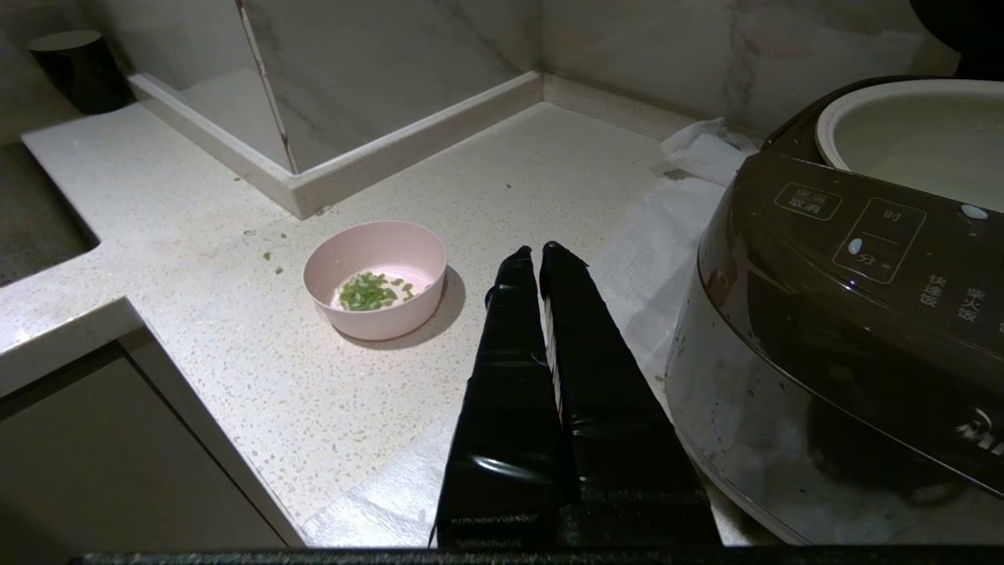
<question>From this photo, how wide is the pale pink bowl located at (377,313) (cm)? Use a full sentence.</question>
<answer>For the pale pink bowl located at (377,313), the width is 11.6cm.</answer>
<question>What distance is there between the pale pink bowl located at (377,313) and the dark rice cooker located at (823,330) (cm)? Use a full sentence.</question>
<answer>The vector from the pale pink bowl located at (377,313) to the dark rice cooker located at (823,330) has a length of 28.8cm.</answer>
<question>Between the pale pink bowl located at (377,313) and the dark rice cooker located at (823,330), which is further from where the shot was taken? Use a full sentence.</question>
<answer>Between the pale pink bowl located at (377,313) and the dark rice cooker located at (823,330), the one that lies farther from the camera is the pale pink bowl.</answer>
